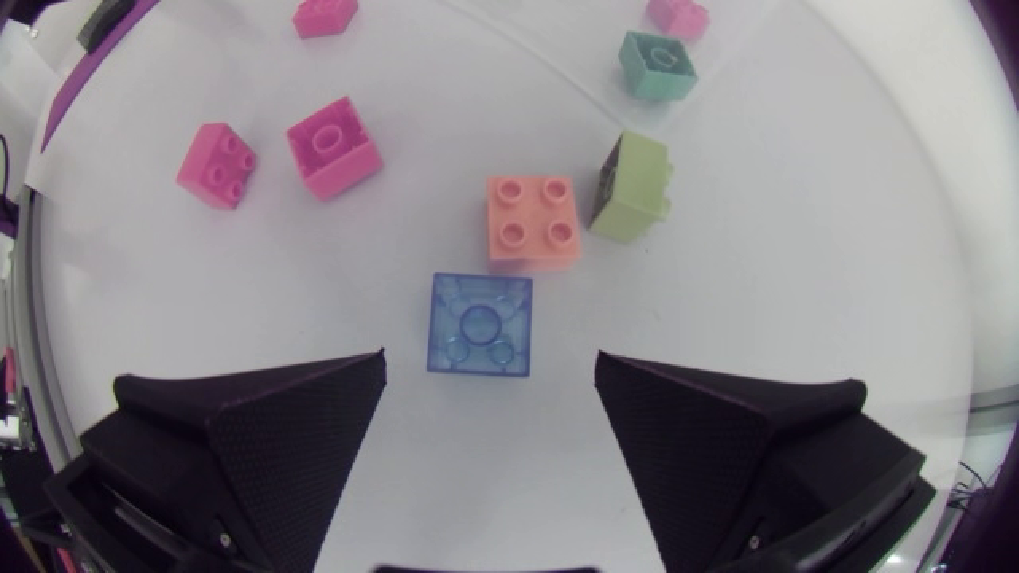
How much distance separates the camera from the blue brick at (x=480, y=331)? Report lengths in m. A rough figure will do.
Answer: 0.11
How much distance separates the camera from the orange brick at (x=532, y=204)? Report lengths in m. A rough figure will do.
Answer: 0.12
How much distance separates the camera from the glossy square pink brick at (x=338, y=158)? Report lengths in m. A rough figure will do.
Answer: 0.12
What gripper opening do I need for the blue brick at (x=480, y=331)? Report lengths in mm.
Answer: 31
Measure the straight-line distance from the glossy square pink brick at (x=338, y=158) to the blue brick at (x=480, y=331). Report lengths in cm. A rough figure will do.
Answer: 8
